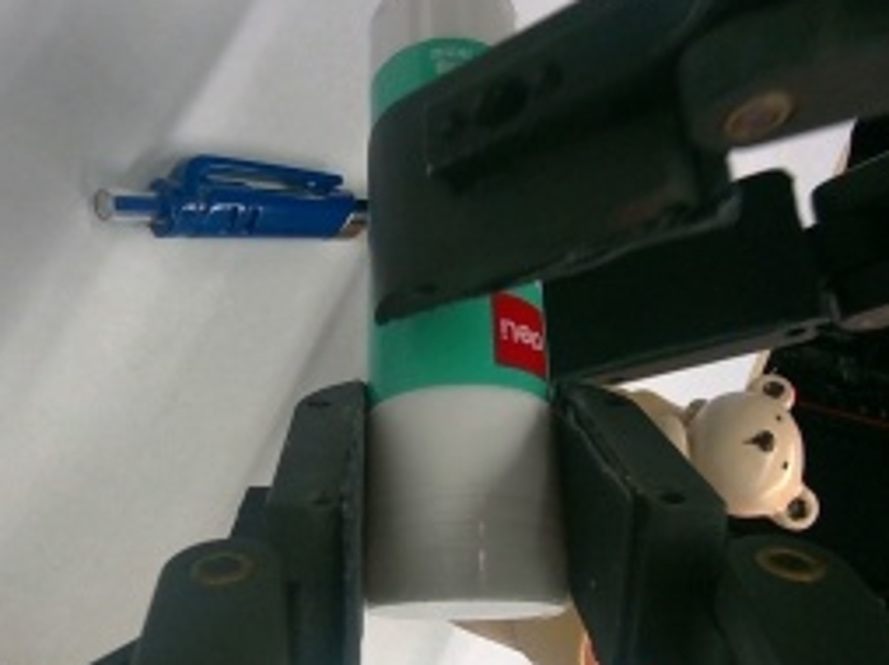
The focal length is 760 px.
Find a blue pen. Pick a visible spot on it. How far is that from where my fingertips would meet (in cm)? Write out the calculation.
Where the fingertips would meet: at (451, 445), depth ≈ 11.2 cm
Blue pen: at (225, 197), depth ≈ 14.8 cm
Forward = object depth - fingertip depth = 14.8 - 11.2 = 3.6 cm
Right of the fingertips ≈ -4.1 cm
Down from the fingertips ≈ -4.6 cm
Straight-line distance = sqrt(forward^2 + right^2 + down^2) = sqrt(3.6^2 + (-4.1)^2 + (-4.6)^2) = 7.1 cm
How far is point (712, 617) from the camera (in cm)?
6.5
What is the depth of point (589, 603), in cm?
7.6
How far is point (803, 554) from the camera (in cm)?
6.2
